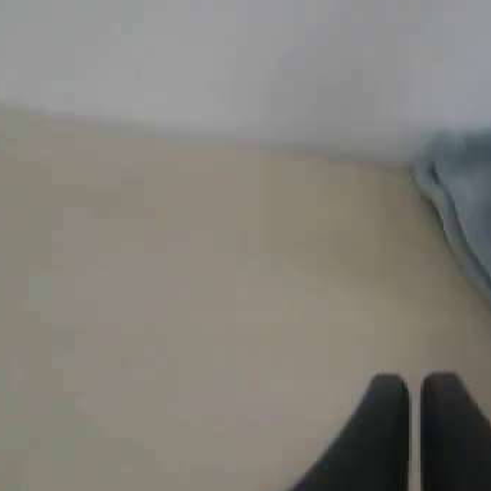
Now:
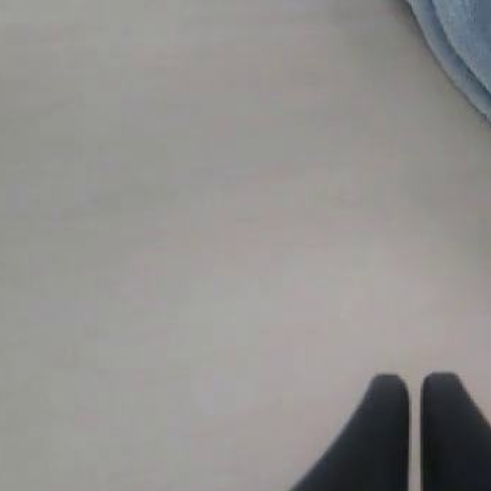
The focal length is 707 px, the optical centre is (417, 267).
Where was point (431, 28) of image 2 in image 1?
[451, 227]
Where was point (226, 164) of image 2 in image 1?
[289, 298]
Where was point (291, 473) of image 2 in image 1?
out of view
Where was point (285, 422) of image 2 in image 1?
out of view
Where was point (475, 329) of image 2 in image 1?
hidden
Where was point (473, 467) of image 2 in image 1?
on the gripper
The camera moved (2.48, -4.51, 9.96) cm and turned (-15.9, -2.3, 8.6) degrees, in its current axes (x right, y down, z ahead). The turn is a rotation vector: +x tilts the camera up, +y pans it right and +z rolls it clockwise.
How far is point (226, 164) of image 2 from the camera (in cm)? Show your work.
In image 1: (289, 298)
Lens distortion: small
Without the rotation = (289, 298) rotated by (15.9, 2.3, -8.6) degrees = (307, 117)
Disparity in x = 307 − 226 = 81 px
Pixels from centre = 307 − 417 = -110 px
Depth = (focal length × move right − pixels from centre × move ahead) ÷ disparity = (707 × 2.48 − (-110) × 9.96) ÷ 81 = (1753.36 − (-1095.6)) ÷ 81 = 2848.96 ÷ 81 = 35.2 cm
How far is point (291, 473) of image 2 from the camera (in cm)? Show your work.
In image 1: out of view, so can't triangulate
Estimated depth ≈ 28.3 cm
